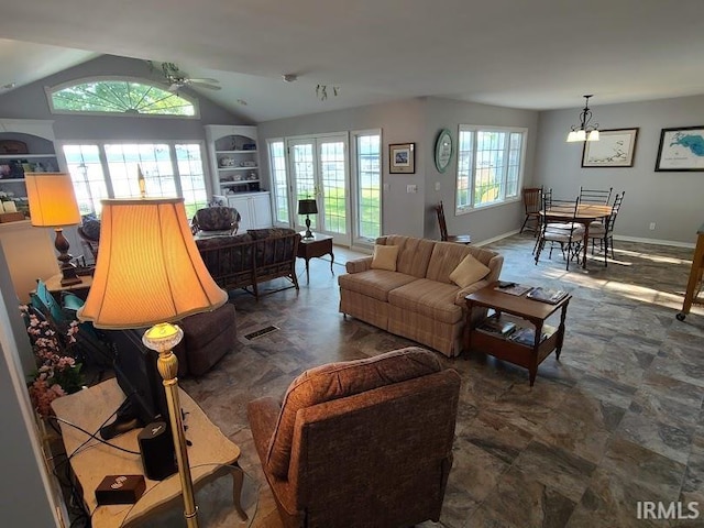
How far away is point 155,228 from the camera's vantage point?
3.10ft

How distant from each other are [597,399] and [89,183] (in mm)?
8040

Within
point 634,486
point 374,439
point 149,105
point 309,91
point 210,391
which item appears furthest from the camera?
point 149,105

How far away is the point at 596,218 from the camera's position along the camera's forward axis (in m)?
5.20

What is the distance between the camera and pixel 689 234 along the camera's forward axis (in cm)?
633

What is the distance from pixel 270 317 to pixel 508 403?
2571mm

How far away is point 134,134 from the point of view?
6.98 metres

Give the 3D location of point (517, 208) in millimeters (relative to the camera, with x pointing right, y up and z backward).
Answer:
(3606, 1210, -7867)

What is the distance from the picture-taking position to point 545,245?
676 cm

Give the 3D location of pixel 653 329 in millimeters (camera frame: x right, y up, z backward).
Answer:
(2964, -642, -3545)

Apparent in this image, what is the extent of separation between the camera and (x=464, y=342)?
122 inches

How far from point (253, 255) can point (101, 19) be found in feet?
8.53

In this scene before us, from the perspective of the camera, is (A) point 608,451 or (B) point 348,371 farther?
(A) point 608,451

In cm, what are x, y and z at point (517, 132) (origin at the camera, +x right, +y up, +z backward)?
(337, 267, -734)

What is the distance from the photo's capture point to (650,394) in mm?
2617

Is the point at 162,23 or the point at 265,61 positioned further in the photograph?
the point at 265,61

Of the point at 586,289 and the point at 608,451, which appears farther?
the point at 586,289

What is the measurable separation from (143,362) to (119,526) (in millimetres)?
536

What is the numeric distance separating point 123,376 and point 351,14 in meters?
2.33

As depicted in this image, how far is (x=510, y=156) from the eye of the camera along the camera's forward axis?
7.43 metres

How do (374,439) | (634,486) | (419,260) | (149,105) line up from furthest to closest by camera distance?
(149,105)
(419,260)
(634,486)
(374,439)

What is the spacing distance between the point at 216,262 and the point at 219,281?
235 mm

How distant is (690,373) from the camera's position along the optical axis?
2.84 metres
